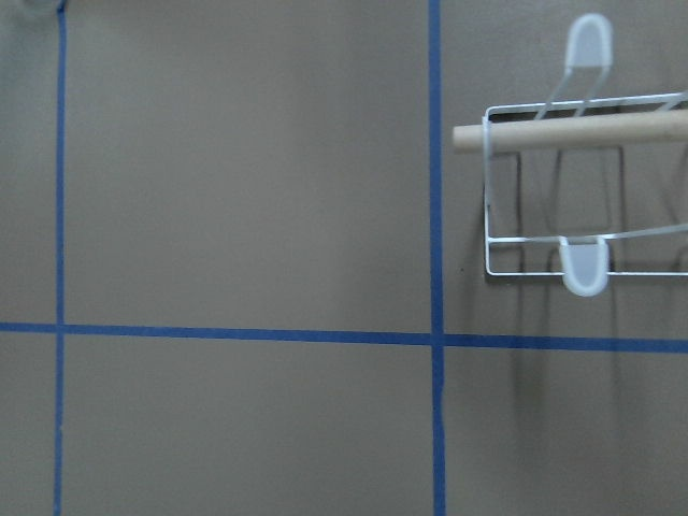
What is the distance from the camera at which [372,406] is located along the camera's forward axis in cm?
41.8

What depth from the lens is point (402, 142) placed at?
16.53 inches

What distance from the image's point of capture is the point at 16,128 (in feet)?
1.80

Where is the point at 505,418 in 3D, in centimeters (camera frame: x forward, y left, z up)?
(38.6, -12.4, -12.6)

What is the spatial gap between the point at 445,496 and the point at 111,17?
0.56m

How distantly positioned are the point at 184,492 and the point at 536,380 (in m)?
0.34

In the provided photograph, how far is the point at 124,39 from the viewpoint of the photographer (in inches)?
20.10

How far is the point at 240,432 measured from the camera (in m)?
0.45

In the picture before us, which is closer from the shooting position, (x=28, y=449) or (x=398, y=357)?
(x=398, y=357)

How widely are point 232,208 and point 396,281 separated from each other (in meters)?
0.17

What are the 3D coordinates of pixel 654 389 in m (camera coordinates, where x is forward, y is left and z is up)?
(0.356, -0.222, -0.096)

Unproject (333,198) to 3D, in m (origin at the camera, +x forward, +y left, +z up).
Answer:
(0.436, 0.010, 0.051)

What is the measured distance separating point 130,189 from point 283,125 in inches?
6.87

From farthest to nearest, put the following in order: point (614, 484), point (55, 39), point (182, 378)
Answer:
point (55, 39) > point (182, 378) > point (614, 484)

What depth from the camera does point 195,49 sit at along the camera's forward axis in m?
0.48

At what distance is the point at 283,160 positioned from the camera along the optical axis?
45.2cm

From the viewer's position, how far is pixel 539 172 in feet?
1.26

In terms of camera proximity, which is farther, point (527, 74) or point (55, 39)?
point (55, 39)

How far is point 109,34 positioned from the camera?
516 mm

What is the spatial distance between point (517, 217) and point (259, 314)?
0.778 feet

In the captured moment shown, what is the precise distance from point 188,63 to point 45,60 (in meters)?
0.18

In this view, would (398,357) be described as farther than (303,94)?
No

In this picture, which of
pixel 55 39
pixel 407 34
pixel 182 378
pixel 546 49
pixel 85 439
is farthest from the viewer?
pixel 55 39
